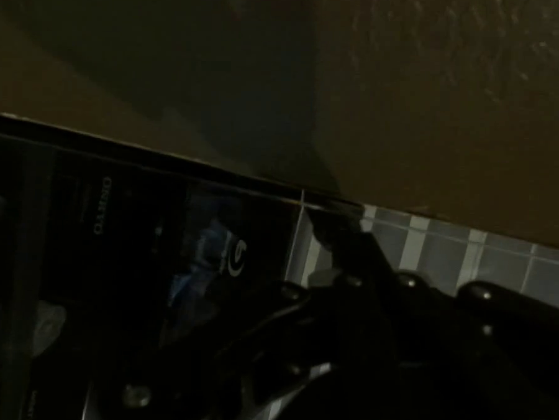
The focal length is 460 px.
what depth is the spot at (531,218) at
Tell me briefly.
Looks like 18.3 centimetres.

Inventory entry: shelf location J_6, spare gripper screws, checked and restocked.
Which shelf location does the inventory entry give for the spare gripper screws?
The entry gives shelf location J_6.

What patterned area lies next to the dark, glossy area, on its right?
A grey and whitish striped or checked area lies next to it.

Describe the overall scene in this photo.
It is a very dim view with a brownish surface across the top and a dark, glossy area with faint lettering and a bluish picture on the left. On the right is a grey and whitish striped or checked pattern. Black mechanical gripper parts with shiny screws or bolts cover much of the bottom.

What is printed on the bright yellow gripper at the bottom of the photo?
The gripper at the bottom is black, not bright yellow, and no printing can be made out on it.

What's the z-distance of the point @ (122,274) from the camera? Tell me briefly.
Its depth is about 25.7 centimetres.

